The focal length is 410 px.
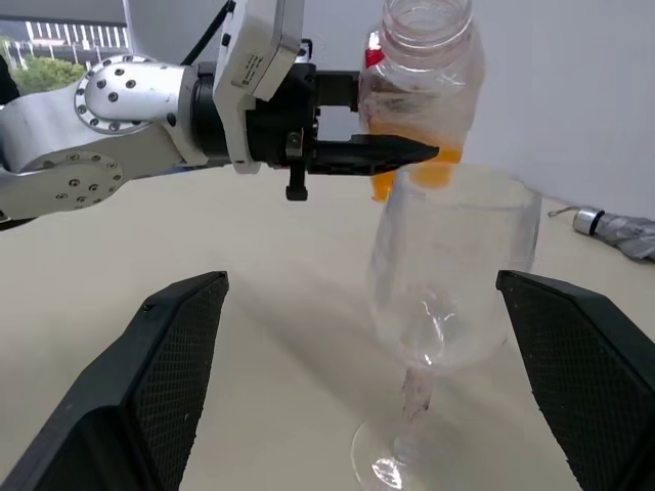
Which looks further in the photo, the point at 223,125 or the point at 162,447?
the point at 223,125

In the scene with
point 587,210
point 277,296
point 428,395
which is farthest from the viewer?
point 587,210

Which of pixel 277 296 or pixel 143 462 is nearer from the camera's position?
pixel 143 462

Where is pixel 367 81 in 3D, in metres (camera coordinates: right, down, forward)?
(0.024, -0.085, 0.206)

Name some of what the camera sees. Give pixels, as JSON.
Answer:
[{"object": "bowl", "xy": [450, 266]}]

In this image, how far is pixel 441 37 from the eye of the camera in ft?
0.582

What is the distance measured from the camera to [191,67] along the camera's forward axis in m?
0.226

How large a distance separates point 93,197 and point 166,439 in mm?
226

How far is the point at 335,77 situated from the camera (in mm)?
236

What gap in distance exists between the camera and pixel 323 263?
0.439m

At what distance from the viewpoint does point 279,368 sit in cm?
30.3

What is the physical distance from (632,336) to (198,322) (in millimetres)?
79

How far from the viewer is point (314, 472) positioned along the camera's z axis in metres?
0.231

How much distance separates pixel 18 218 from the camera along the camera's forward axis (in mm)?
240

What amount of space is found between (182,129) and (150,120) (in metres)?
0.018

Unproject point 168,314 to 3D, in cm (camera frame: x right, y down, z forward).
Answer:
(-2.8, 1.2, 7.3)

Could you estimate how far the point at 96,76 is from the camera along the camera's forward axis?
22.2 centimetres

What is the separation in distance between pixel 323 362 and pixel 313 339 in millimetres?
27
